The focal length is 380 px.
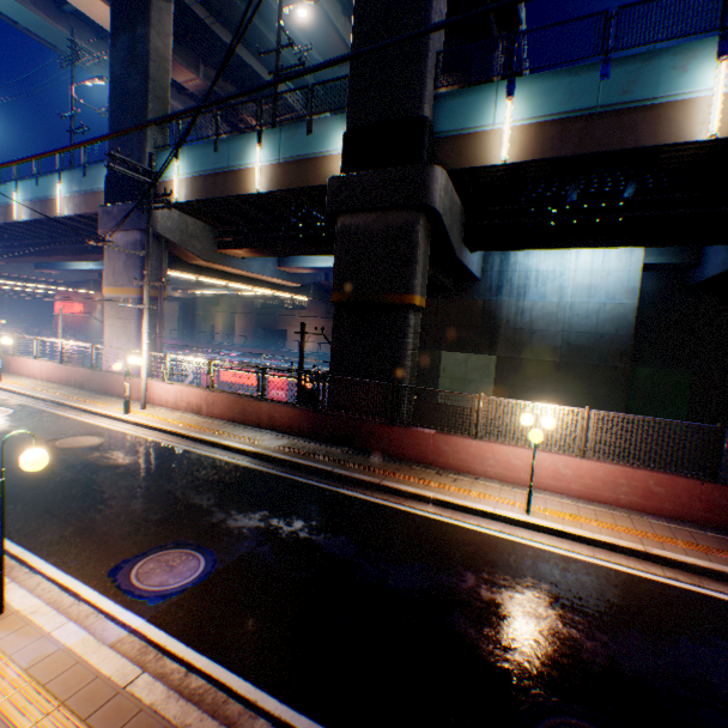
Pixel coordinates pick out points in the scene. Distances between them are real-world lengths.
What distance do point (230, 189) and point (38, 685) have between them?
56.8ft

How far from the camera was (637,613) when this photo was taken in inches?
231

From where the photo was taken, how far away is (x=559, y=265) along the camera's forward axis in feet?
63.4

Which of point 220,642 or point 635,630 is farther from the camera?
point 635,630

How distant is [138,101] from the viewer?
18.3 metres

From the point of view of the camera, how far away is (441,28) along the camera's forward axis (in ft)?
6.98

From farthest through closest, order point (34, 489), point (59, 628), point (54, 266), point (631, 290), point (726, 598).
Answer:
point (54, 266), point (631, 290), point (34, 489), point (726, 598), point (59, 628)

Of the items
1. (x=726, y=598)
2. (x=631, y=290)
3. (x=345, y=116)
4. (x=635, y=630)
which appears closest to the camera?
(x=635, y=630)

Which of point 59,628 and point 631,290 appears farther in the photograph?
point 631,290

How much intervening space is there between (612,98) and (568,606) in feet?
41.9

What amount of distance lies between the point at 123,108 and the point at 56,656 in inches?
912

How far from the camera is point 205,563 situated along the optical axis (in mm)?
6258

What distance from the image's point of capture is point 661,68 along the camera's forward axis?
10.3 metres

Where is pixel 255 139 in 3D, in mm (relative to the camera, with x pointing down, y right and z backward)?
(-9559, -4614, -16158)

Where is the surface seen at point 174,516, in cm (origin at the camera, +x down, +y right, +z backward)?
(305, -380, -765)

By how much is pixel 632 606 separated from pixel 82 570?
8.51 m

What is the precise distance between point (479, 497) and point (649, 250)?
52.2 feet

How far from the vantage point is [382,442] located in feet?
38.4

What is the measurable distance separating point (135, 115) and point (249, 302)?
52392 millimetres

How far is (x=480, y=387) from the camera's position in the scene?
21.2m

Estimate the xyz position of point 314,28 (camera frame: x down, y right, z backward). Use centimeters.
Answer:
(-2305, -342, -2602)

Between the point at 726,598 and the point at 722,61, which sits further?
the point at 722,61

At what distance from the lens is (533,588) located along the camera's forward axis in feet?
20.6
